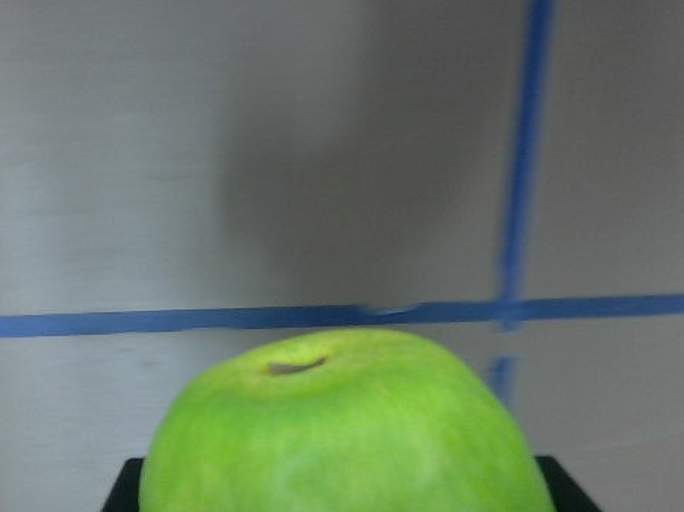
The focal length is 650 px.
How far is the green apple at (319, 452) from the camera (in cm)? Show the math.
True size ≈ 10.1 cm
Opposite edges: (148, 452), (531, 452)
Apparent size = 531 - 148 = 383 px
Depth = focal length × true size / apparent size = 650 × 10.1 / 383 = 17.1 cm
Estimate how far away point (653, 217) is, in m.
0.293
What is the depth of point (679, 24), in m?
0.272
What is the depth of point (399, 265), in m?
0.291
